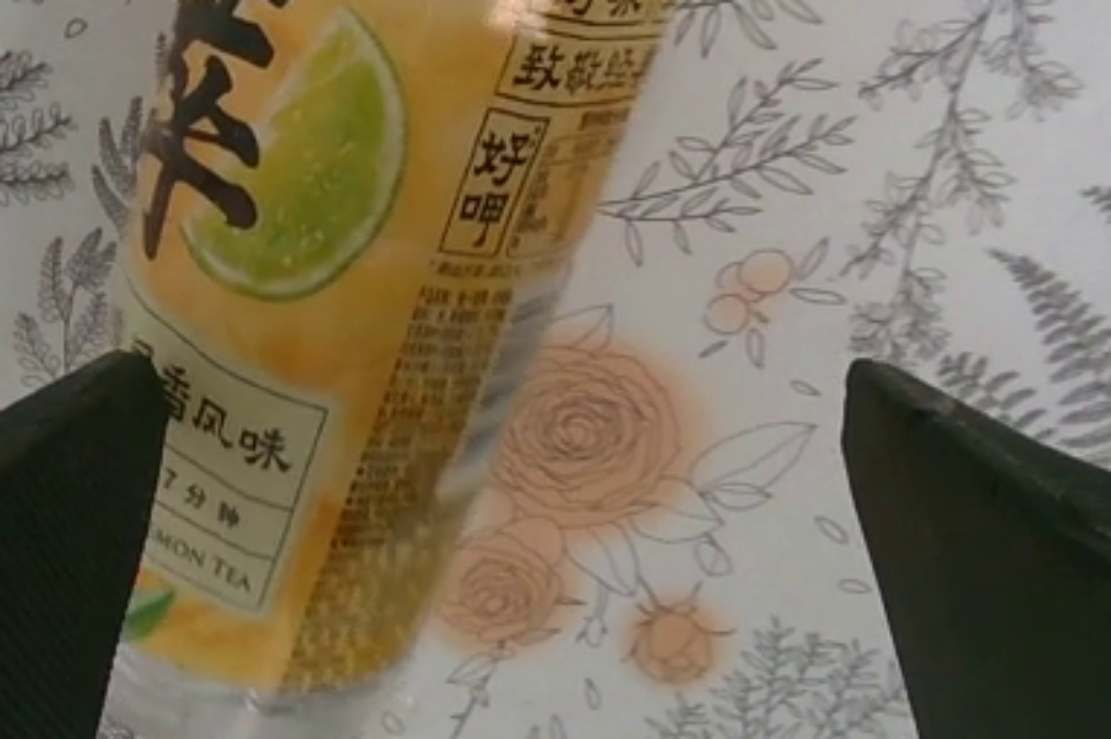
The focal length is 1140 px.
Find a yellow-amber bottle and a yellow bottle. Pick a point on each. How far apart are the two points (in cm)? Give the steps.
Yellow-amber bottle: at (414, 120), depth ≈ 13.0 cm
Yellow bottle: at (443, 62), depth ≈ 12.7 cm
Gap across the image ≈ 0.7 cm
Depth gap = 13.0 - 12.7 = 0.3 cm
Distance = √(gap across the image² + depth gap²) = √(0.7² + 0.3²) = 0.8 cm
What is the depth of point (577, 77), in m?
0.134
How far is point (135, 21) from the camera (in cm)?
18.9
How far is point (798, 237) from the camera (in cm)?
19.9
